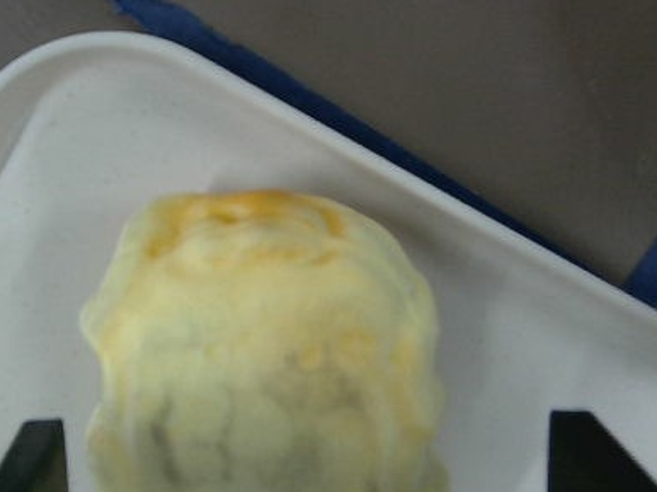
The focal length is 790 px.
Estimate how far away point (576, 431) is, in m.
0.135
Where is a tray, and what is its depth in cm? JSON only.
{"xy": [101, 121], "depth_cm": 17.3}
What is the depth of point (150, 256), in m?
0.148
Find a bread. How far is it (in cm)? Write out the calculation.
Pixel: (261, 324)
Opposite edges: (102, 386), (432, 368)
Apparent span = sqrt((432 - 102)^2 + (386 - 368)^2) = 330 px
Physical span: about 6.1 cm
Depth = focal length * physical span / apparent span = 790 * 6.1 / 330 = 14.6 cm
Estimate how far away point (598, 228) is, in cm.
18.5
